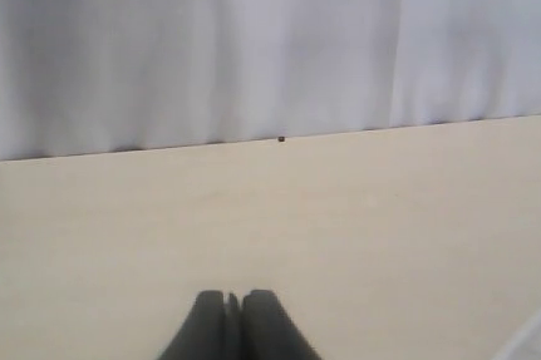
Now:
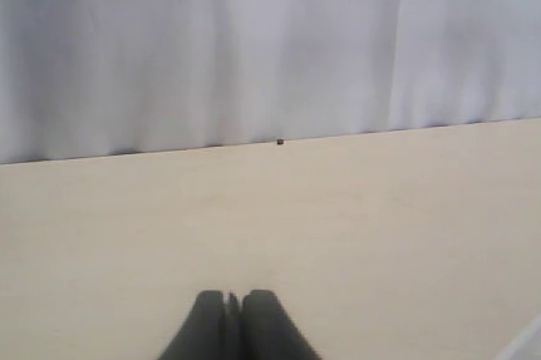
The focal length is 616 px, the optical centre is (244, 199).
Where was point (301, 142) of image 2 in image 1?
[303, 139]
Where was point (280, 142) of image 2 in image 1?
[281, 139]
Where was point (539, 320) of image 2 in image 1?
[540, 316]
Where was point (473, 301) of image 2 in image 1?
[474, 298]
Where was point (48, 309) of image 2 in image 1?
[50, 304]
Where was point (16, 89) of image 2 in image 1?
[18, 86]
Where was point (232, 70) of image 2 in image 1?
[234, 67]
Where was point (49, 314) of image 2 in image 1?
[51, 309]
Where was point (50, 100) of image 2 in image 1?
[52, 97]
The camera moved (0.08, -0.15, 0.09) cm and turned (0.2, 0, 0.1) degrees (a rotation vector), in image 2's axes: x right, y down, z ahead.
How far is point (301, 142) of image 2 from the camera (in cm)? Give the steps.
Same point in image 1: (303, 139)
Lens distortion: small
Corrected for the turn = (303, 139) rotated by (-0.2, 0, -0.1) degrees = (303, 141)
Parallax in x = 303 - 301 = 2 px, too small to triangulate
Depth ≈ 74.6 cm
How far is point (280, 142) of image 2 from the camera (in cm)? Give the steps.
Same point in image 1: (281, 139)
Lens distortion: small
Corrected for the turn = (281, 139) rotated by (-0.2, 0, -0.1) degrees = (281, 141)
Parallax in x = 281 - 280 = 1 px, too small to triangulate
Depth ≈ 75.2 cm
